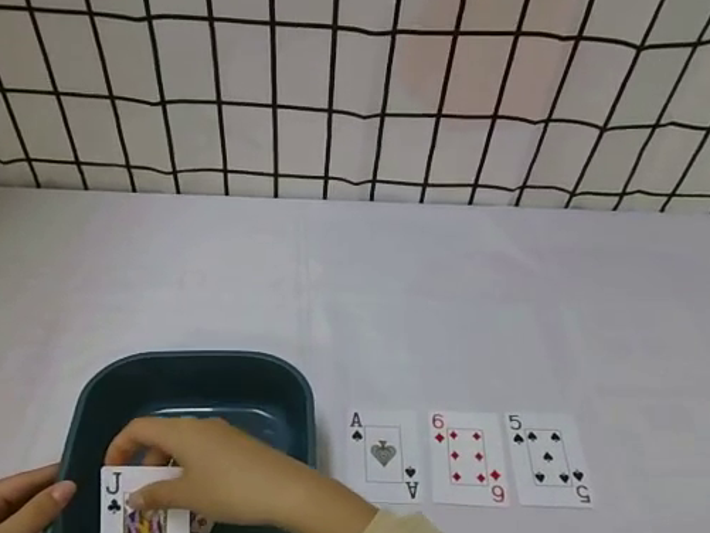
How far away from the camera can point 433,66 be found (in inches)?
24.59

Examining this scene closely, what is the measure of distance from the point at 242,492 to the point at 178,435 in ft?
0.19

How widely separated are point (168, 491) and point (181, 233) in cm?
35.9

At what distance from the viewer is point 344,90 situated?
0.64 m

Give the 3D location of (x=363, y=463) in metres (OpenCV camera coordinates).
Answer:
(0.007, 0.166, 0.505)

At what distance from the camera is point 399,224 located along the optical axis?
2.332 feet

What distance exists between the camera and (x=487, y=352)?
59.2cm

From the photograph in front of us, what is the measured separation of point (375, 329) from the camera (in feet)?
1.99

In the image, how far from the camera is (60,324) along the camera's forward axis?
0.58 m

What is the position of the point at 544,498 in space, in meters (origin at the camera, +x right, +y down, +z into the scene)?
(0.139, 0.190, 0.496)

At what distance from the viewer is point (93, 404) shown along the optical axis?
45.4cm

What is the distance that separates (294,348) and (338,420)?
0.09 meters

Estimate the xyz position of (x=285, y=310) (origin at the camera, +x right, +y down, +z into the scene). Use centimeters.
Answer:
(-6.3, 4.5, 61.5)

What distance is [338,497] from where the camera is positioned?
0.35 metres

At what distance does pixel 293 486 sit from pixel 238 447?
0.04 m

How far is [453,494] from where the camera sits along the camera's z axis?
493 mm
